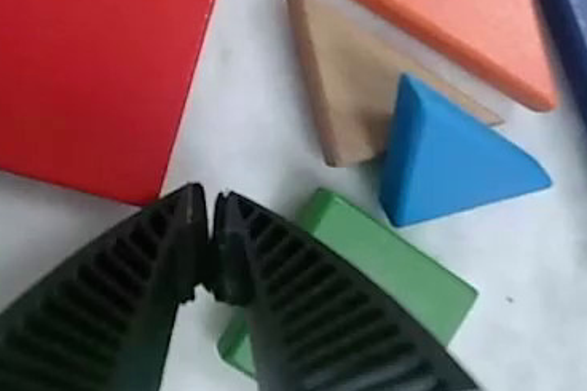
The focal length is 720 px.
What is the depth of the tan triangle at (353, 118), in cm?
12.8
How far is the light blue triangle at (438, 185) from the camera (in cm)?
12.6
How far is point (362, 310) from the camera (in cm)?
9.2
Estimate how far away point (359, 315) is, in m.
0.092
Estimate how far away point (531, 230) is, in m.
0.139
